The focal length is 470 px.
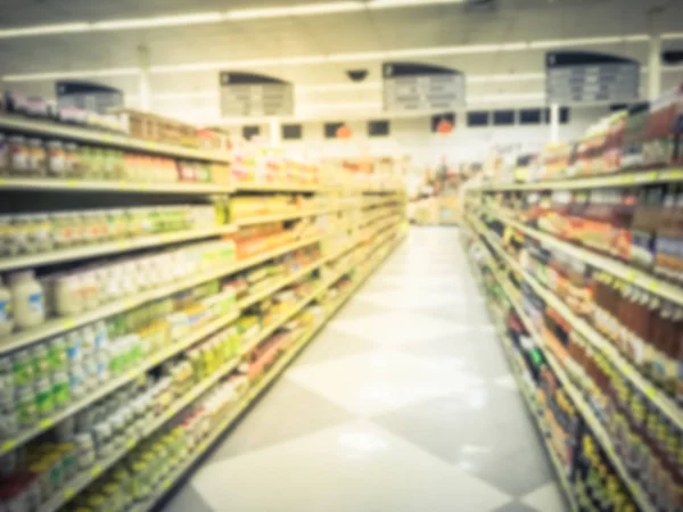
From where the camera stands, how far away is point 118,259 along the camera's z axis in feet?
8.50

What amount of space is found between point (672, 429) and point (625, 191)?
1140mm

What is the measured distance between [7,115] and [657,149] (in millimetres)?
2413

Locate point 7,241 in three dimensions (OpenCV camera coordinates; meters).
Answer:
(-1.28, -0.05, 1.80)

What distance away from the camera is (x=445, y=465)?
285 cm

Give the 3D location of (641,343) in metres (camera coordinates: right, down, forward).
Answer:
(1.14, 0.33, 1.78)

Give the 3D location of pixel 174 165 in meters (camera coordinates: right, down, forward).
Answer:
(-1.04, -0.56, 2.93)

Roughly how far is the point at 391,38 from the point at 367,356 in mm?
4918

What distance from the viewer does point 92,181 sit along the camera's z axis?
2.17 meters

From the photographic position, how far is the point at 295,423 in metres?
3.41

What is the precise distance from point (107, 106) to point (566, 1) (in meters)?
7.77

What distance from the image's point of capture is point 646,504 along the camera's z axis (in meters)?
1.61

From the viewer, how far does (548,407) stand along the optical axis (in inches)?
119

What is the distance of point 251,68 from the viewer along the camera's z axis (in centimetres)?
875

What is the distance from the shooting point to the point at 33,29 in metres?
6.48

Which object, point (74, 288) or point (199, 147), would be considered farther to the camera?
point (199, 147)

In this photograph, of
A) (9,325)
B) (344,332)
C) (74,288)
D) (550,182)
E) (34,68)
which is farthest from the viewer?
(34,68)

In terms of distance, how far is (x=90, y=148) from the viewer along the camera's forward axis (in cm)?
225

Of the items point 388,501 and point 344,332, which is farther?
point 344,332

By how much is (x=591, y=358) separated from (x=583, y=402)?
8.5 inches

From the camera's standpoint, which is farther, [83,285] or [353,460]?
[353,460]

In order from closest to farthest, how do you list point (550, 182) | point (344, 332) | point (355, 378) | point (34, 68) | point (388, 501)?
point (388, 501), point (550, 182), point (355, 378), point (344, 332), point (34, 68)

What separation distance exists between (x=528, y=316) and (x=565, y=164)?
4.63 feet
